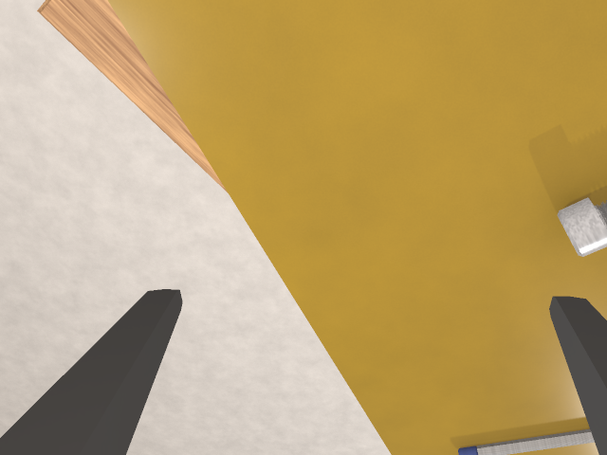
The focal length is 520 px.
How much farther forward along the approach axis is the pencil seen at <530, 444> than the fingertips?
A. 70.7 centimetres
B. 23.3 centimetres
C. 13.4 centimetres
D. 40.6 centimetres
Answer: C
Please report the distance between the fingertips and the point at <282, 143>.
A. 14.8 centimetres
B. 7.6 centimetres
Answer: A
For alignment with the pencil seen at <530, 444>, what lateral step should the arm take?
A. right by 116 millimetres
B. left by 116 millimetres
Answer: A
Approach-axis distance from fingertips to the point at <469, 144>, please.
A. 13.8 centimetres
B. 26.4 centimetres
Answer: A
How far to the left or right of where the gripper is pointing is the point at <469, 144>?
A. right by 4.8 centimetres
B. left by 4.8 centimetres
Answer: A
